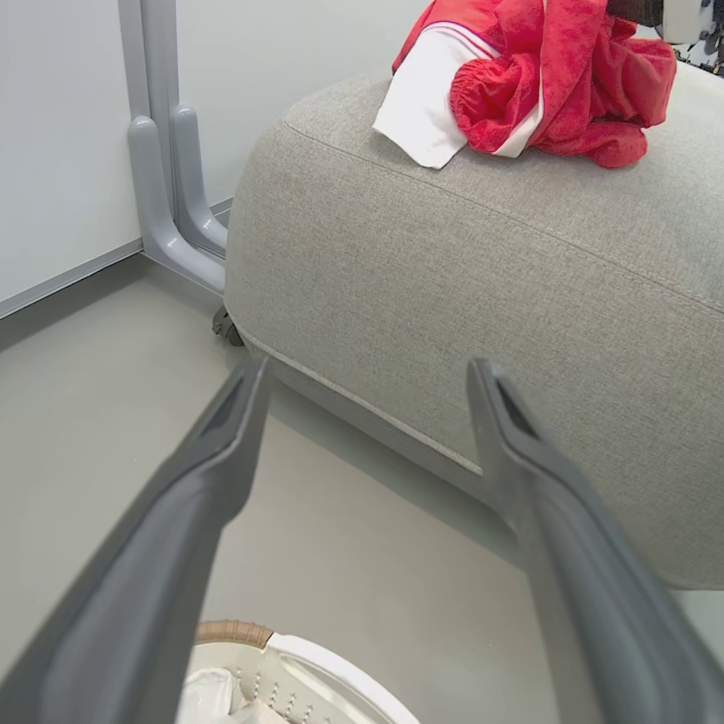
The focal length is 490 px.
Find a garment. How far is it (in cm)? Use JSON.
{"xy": [526, 73], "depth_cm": 34.6}
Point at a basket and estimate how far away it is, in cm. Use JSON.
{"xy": [320, 692], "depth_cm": 28.1}
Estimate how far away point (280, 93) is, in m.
0.787
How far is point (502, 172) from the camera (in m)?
0.371
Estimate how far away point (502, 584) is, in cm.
49.2
